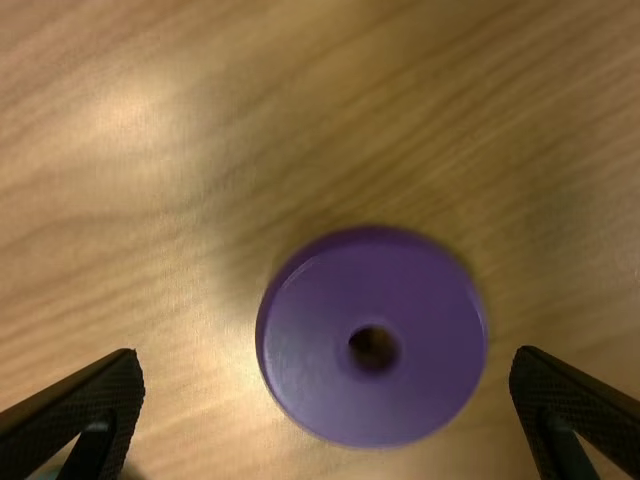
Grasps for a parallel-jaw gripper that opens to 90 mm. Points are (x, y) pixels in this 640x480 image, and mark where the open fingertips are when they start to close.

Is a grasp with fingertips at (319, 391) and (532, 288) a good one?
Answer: No

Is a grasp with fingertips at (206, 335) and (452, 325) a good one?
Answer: No

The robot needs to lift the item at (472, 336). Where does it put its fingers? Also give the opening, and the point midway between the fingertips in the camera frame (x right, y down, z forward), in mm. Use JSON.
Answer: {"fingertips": [[244, 353], [492, 305]], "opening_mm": 90, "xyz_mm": [15, 33, 140]}

